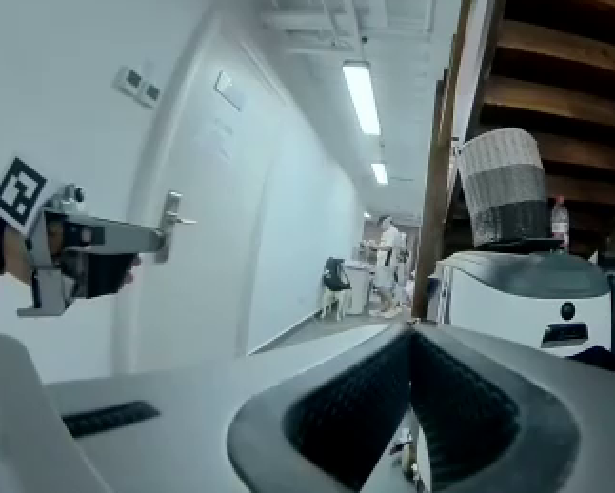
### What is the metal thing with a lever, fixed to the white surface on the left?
A door handle

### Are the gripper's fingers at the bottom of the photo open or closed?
The gripper looks closed, with its finger tips meeting.

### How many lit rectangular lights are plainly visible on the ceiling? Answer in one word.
Two

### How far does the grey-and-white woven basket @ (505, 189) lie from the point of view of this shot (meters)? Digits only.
0.83

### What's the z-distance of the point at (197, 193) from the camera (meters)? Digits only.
1.62

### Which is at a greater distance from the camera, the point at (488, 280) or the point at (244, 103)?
point at (244, 103)

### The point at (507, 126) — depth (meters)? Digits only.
1.15

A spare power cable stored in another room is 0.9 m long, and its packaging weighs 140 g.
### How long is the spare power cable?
The spare power cable is 0.9 m long.

